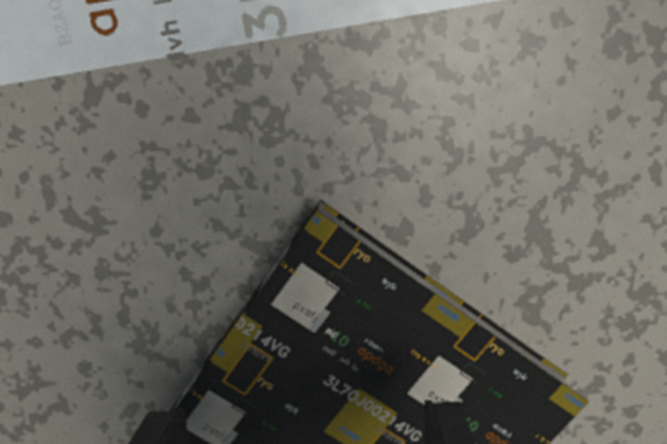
The book is located 5.0 centimetres from the end effector's fingertips.
Weighing point (310, 421) against point (81, 359), the one closer to the hand is point (310, 421).
